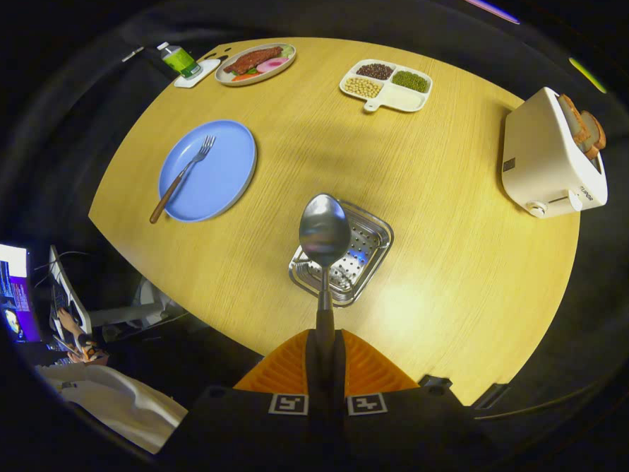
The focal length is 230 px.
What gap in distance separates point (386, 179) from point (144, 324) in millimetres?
1615

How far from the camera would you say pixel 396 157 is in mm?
317

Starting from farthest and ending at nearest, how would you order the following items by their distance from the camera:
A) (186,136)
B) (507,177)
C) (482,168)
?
1. (186,136)
2. (482,168)
3. (507,177)

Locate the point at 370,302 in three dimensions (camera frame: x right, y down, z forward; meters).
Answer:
(0.076, 0.102, 0.294)

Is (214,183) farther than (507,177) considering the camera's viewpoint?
Yes

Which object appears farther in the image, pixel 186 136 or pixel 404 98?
pixel 186 136

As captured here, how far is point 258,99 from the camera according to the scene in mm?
375

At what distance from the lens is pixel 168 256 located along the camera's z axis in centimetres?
36.0

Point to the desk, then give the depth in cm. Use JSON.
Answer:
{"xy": [449, 191], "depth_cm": 29.8}

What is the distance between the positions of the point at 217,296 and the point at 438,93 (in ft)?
1.94

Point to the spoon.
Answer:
(325,237)

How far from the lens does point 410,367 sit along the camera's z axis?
0.888ft

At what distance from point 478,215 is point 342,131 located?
0.26 metres

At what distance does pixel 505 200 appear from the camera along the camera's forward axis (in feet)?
0.93

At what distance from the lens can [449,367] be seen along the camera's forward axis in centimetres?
25.9

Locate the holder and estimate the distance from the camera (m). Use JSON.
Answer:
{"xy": [365, 259], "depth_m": 0.292}

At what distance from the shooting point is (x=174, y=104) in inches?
16.67

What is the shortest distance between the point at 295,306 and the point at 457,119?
18.24 inches

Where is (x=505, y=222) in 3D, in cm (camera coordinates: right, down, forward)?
(30.3, -2.9, 27.8)

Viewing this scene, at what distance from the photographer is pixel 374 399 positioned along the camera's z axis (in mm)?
61
